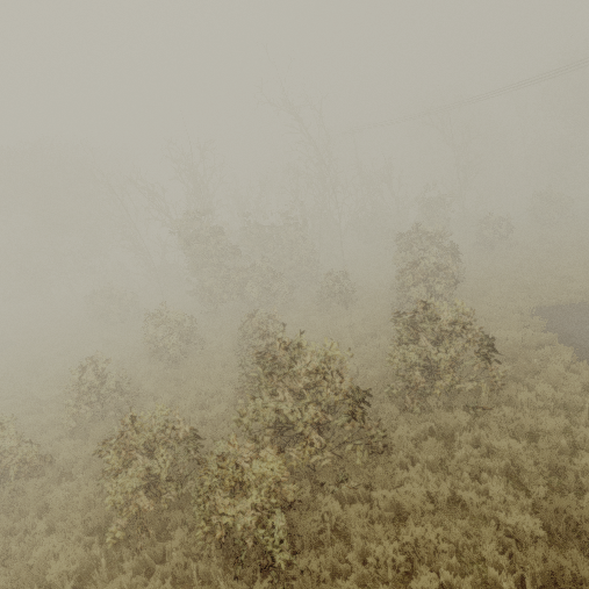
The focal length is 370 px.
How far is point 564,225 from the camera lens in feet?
96.2

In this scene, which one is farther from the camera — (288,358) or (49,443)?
(49,443)

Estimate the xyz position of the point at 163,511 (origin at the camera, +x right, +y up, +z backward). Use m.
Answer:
(-2.52, -4.12, -7.29)

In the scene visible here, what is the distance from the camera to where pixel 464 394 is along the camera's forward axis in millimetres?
9941

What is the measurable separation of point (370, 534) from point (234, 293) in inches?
604

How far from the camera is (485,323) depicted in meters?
13.8

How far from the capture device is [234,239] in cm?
3054

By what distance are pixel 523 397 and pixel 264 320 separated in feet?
27.2

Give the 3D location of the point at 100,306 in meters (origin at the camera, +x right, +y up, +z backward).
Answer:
(-12.79, -0.72, -24.03)

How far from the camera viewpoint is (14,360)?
1877 centimetres

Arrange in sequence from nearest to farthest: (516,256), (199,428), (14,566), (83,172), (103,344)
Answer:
(14,566) → (199,428) → (103,344) → (516,256) → (83,172)

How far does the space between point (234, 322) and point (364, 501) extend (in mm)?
13224

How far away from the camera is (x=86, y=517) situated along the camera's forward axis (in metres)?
7.95

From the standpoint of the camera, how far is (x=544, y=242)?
81.7ft

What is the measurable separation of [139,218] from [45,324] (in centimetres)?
2530

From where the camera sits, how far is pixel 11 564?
7.36 metres

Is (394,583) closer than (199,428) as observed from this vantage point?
Yes

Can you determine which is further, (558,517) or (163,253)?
(163,253)

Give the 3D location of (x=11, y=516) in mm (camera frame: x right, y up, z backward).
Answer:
(-6310, -4900, -8359)

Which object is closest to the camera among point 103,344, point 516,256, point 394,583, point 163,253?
point 394,583

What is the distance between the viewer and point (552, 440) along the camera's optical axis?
8045mm

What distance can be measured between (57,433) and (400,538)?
1046 cm
